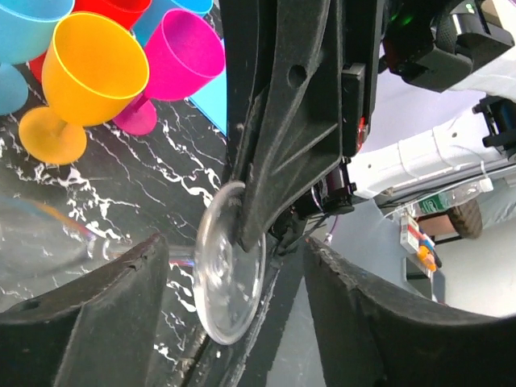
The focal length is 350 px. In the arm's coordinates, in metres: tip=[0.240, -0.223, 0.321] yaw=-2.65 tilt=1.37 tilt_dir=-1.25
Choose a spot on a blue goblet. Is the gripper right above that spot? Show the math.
Blue goblet: at (7, 26)
Where the gripper would land: (227, 240)
Offset right in the picture ≈ -0.107 m
Offset up in the picture ≈ 0.188 m
Picture right, in the arm's axes = (cos(yaw), sin(yaw)) = (cos(-2.65), sin(-2.65)) = (-0.882, -0.472)
Picture up, in the arm's axes = (-sin(yaw), cos(yaw)) = (0.472, -0.882)
Move = offset right × picture right + offset up × picture up = -0.107 × (-0.882, -0.472) + 0.188 × (0.472, -0.882) = (0.183, -0.115) m
New position = tip + move = (0.240, -0.223) + (0.183, -0.115) = (0.423, -0.338) m
Distance to move = √(0.183² + (-0.115)²) = 0.216 m
Lined up (within 0.02 m)? 0.216 ≥ 0.02, so no
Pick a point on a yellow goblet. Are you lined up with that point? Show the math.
Yellow goblet: at (95, 72)
Where the gripper would land: (227, 240)
Offset right in the picture ≈ -0.029 m
Offset up in the picture ≈ 0.220 m
Picture right, in the arm's axes = (cos(yaw), sin(yaw)) = (cos(-2.65), sin(-2.65)) = (-0.882, -0.472)
Picture up, in the arm's axes = (-sin(yaw), cos(yaw)) = (0.472, -0.882)
Move = offset right × picture right + offset up × picture up = -0.029 × (-0.882, -0.472) + 0.220 × (0.472, -0.882) = (0.129, -0.180) m
New position = tip + move = (0.240, -0.223) + (0.129, -0.180) = (0.369, -0.403) m
Distance to move = √(0.129² + (-0.180)²) = 0.221 m
Lined up (within 0.02 m)? 0.221 ≥ 0.02, so no
